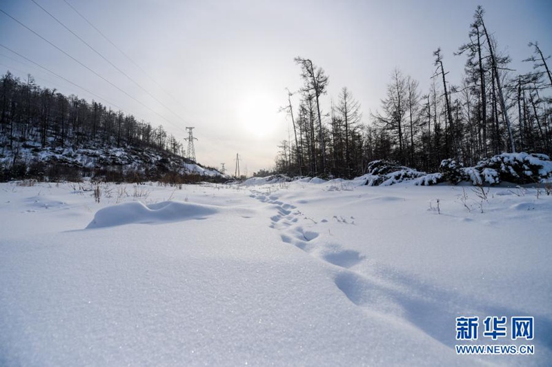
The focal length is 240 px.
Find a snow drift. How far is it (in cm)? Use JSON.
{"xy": [148, 214], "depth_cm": 353.2}
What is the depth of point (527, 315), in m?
1.621
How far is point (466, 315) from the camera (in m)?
1.675
